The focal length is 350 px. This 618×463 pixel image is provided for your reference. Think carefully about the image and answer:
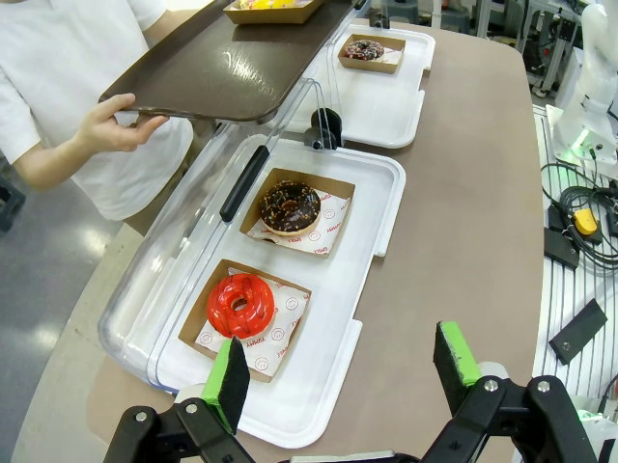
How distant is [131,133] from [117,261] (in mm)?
1384

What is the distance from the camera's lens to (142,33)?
0.586m

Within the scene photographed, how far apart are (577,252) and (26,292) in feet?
7.947

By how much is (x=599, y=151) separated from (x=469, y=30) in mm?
1905

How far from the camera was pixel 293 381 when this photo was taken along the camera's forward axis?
0.414 metres

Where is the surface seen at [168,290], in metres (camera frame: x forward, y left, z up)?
(0.304, 0.128, -0.050)

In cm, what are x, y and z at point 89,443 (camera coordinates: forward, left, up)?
(110.9, 93.9, -89.1)

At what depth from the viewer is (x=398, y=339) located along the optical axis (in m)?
0.436

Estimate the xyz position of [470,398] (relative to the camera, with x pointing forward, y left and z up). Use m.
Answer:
(0.083, -0.046, -0.045)

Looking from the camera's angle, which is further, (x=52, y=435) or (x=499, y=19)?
(x=499, y=19)

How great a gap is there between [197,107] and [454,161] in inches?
17.30

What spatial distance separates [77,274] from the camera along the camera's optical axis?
156.1cm

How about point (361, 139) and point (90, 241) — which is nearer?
point (361, 139)

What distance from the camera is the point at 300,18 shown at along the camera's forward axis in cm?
44.1

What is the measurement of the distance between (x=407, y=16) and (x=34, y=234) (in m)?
2.865

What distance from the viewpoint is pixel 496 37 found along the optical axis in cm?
206.7

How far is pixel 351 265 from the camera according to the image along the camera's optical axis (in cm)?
48.9

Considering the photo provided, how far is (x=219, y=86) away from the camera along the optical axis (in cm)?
38.8

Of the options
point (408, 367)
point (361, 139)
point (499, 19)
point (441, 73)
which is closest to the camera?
point (408, 367)

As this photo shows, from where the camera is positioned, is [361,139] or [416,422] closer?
[416,422]

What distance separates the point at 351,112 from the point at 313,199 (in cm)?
24.0

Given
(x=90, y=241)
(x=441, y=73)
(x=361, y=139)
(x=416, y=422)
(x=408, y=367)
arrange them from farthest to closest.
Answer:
(x=90, y=241)
(x=441, y=73)
(x=361, y=139)
(x=408, y=367)
(x=416, y=422)

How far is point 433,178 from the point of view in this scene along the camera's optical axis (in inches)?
22.11
